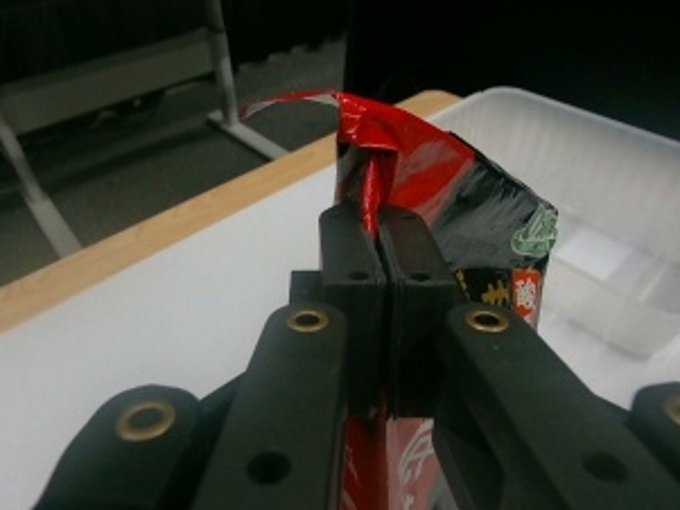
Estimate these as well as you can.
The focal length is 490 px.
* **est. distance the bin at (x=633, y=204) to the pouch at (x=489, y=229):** 13.6 in.
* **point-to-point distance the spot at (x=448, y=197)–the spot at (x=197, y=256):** 12.8 in.
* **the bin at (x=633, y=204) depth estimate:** 16.5 in.
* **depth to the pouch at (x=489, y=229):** 5.6 in.
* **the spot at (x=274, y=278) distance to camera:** 15.8 in.
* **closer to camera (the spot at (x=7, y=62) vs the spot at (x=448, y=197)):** The spot at (x=448, y=197).
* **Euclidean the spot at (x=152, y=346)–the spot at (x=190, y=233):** 5.7 in.
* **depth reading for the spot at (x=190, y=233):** 18.3 in.
